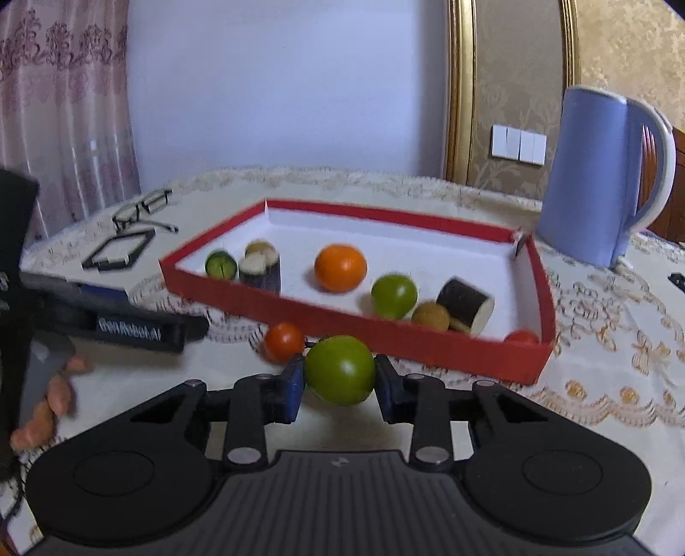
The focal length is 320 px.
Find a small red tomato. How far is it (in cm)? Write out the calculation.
Position in the image: (284, 340)
Edge pixels: (264, 353), (300, 331)
Apparent size = sqrt((300 - 264)**2 + (353 - 331)**2) = 42 px
Real size ~ 2.6 cm
Distance from the camera = focal length * real size / apparent size = 320 * 2.6 / 42 = 19.8 cm
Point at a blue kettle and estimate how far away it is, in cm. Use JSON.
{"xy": [591, 215], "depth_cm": 29.9}
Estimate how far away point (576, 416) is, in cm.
14.6
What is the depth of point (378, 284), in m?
0.230
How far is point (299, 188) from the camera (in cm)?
55.5
